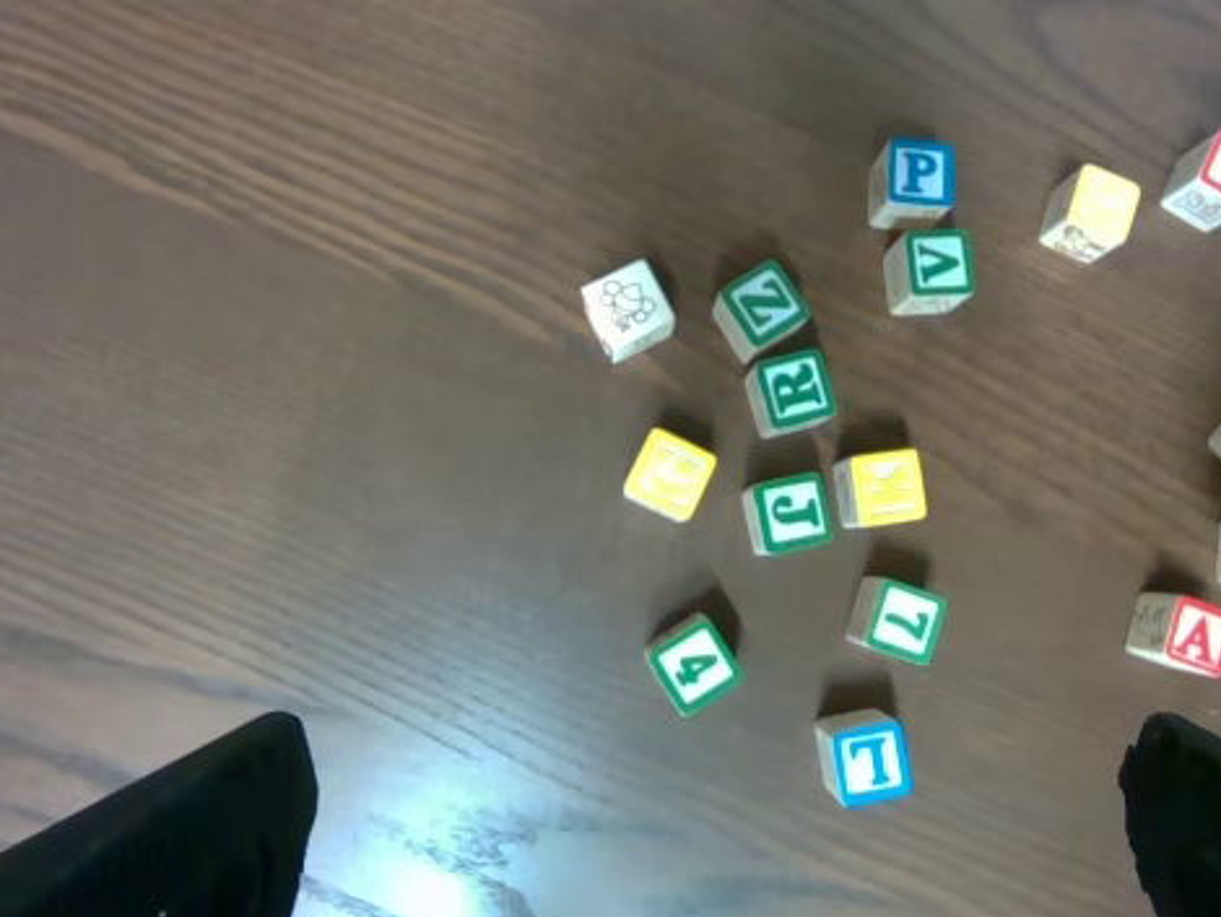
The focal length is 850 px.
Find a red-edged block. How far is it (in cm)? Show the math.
Location: (1183, 632)
Edges: (1174, 668), (1191, 597)
Span in pixels = sqrt((1191 - 1174)**2 + (668 - 597)**2) = 73 px
Physical span ~ 3.2 cm
Distance from the camera = focal length * physical span / span in pixels = 850 * 3.2 / 73 = 37.3 cm
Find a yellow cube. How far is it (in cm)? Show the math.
Location: (674, 466)
Edges: (652, 510), (686, 442)
Span in pixels = sqrt((686 - 652)**2 + (510 - 442)**2) = 76 px
Physical span ~ 3.1 cm
Distance from the camera = focal length * physical span / span in pixels = 850 * 3.1 / 76 = 34.7 cm
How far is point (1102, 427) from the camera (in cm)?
40.7
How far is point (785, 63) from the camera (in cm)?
40.6
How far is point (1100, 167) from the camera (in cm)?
42.0
